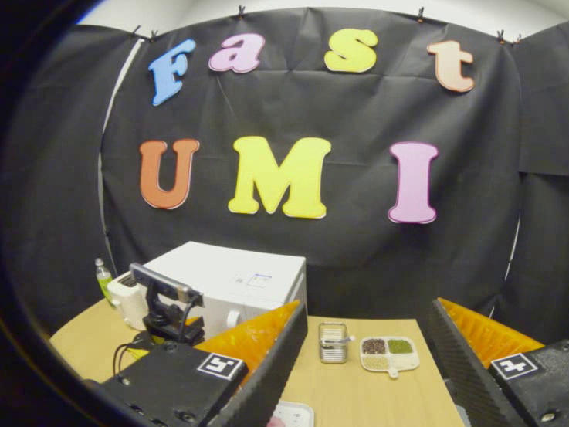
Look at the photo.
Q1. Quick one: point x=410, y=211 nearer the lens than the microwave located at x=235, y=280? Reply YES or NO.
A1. NO

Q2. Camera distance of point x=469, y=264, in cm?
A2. 68.8

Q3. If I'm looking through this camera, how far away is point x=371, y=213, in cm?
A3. 76.7

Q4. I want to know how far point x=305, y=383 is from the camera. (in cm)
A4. 45.9

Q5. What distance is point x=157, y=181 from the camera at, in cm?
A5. 86.4

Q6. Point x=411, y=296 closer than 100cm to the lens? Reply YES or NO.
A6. YES

